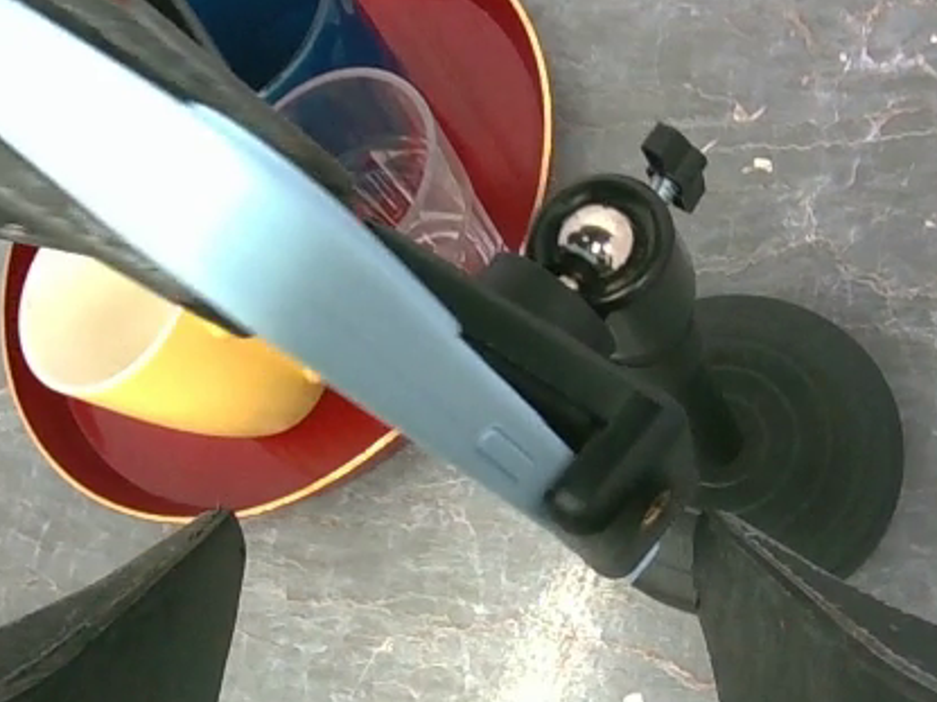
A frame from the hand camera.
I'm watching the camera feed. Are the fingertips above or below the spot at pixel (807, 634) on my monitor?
In the photo, the fingertips are above the spot at pixel (807, 634).

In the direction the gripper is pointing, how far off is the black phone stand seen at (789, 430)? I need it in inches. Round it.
Looking down the gripper's axis, the fingertips are behind the black phone stand seen at (789, 430) by 4 inches.

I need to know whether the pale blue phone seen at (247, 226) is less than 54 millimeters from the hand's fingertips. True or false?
False

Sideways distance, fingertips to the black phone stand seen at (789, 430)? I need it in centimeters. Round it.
The lateral move that lines the hand up with the black phone stand seen at (789, 430) is 10 centimeters right.

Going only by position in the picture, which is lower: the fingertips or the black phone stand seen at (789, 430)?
The fingertips are lower in the picture.

